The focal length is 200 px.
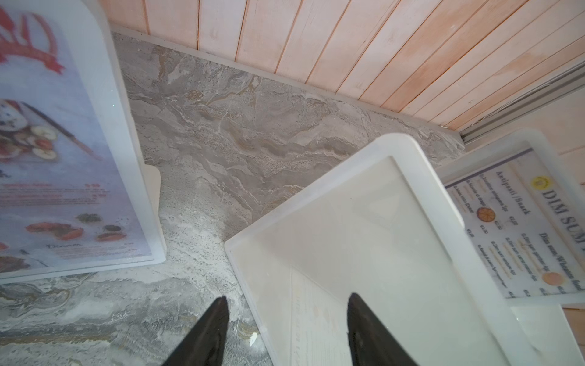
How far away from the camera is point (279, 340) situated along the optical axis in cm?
21.2

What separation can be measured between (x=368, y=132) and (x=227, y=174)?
30.1cm

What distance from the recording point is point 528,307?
0.219 meters

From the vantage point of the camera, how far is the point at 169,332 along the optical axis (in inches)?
8.00

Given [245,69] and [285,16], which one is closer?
[285,16]

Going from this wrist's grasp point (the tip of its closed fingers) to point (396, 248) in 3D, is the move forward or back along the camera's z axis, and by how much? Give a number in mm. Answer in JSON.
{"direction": "forward", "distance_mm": 20}

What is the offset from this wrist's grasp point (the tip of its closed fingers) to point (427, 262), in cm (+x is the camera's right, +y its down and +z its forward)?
(7.3, -1.4, 1.1)

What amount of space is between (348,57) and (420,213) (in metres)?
0.368

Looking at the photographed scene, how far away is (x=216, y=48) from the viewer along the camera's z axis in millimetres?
343

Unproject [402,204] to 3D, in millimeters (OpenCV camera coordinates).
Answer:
(62, 9, 110)

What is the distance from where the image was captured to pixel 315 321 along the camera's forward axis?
0.169 metres

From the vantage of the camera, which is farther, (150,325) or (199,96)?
(199,96)

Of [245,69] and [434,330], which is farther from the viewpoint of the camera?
[245,69]

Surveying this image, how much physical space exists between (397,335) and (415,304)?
0.95 inches

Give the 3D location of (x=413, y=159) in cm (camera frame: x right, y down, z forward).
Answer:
(6.3, -1.3, 10.2)

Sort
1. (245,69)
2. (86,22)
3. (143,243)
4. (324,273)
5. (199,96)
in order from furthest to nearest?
(245,69) → (199,96) → (143,243) → (324,273) → (86,22)

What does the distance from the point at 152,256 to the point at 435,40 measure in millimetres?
533

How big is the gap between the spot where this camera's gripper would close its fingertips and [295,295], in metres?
0.093

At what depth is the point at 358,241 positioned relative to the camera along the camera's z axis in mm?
130

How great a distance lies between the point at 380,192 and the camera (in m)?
0.116

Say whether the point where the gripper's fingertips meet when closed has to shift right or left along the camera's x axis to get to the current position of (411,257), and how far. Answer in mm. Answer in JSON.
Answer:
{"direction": "right", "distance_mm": 67}

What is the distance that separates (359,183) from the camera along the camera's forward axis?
12.3 cm

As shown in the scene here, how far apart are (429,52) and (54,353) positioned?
2.078ft

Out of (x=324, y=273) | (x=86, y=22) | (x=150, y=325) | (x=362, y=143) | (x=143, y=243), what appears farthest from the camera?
(x=362, y=143)

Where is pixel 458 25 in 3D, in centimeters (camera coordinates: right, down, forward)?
(29.2, -25.9, 35.0)

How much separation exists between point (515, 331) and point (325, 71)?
1.367ft

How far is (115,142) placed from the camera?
0.310 ft
